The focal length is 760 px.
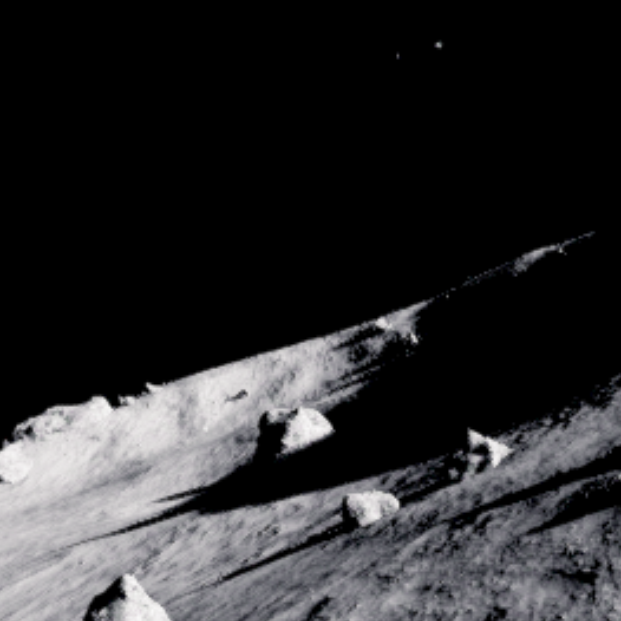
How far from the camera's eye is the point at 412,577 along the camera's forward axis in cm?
1053

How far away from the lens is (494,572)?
901cm

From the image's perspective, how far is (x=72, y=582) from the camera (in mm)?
32839

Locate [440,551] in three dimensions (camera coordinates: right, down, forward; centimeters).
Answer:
(208, 383, 1131)

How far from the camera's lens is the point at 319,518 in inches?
1066

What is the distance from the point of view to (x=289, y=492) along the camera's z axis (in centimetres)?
3627

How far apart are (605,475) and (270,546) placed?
47.8ft

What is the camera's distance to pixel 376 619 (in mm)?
9279

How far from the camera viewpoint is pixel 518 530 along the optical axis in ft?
34.2

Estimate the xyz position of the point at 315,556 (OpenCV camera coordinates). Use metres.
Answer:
(0.20, 5.41, 16.10)

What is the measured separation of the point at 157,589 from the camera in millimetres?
24428

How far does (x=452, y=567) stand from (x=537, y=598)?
108 inches

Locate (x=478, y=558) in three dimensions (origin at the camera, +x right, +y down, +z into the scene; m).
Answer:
(2.37, 3.50, 9.96)

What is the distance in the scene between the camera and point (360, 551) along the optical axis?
1414 cm

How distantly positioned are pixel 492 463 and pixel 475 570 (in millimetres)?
9513

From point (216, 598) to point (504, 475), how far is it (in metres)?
6.74

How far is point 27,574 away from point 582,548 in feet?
118
